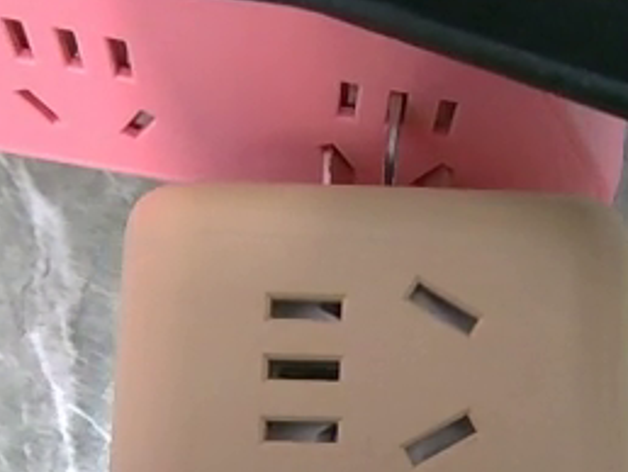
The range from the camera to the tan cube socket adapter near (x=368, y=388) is 10 cm.
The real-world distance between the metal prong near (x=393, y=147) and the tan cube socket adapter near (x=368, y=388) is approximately 4 cm.
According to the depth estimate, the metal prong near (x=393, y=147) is 12 cm from the camera.
